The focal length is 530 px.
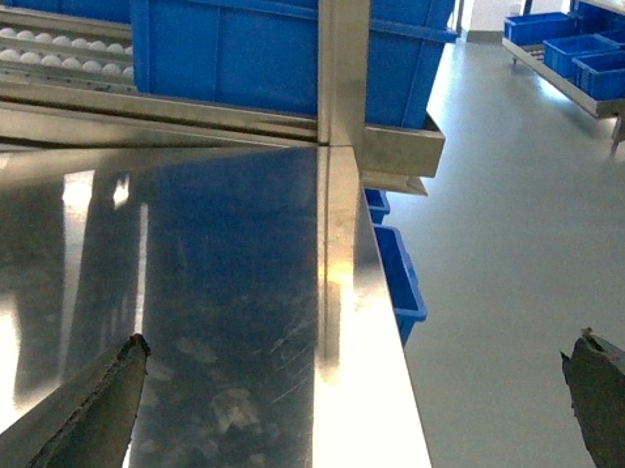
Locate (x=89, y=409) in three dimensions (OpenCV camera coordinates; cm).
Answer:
(-3.5, 2.8, 8.2)

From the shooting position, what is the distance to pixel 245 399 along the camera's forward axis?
1.162 ft

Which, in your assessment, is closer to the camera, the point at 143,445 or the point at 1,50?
the point at 143,445

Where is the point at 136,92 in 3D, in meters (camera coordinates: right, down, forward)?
(-0.271, -0.219, 0.800)

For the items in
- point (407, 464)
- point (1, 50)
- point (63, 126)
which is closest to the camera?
point (407, 464)

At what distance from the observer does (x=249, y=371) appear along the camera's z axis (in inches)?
14.81

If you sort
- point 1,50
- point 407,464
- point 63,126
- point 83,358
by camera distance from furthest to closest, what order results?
point 1,50
point 63,126
point 83,358
point 407,464

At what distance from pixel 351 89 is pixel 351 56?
0.141ft

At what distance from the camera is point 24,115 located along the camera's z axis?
28.85 inches

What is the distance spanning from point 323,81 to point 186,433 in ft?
1.664

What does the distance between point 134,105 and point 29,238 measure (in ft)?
0.991

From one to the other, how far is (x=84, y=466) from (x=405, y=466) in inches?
10.52

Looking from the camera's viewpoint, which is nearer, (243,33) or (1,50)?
(243,33)

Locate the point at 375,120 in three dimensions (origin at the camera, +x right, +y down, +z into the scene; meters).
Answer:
(0.099, -0.177, 0.821)

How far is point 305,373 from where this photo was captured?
1.237 ft

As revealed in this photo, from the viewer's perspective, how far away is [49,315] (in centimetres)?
42.7

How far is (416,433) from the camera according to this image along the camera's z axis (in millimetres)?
332

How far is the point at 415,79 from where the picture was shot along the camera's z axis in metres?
0.788

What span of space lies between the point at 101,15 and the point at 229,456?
3.803ft

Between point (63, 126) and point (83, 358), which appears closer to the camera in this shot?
point (83, 358)

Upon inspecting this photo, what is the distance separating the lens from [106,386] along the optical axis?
0.086 meters

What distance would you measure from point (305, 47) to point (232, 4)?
0.119m

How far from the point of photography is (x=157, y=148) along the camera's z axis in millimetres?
741
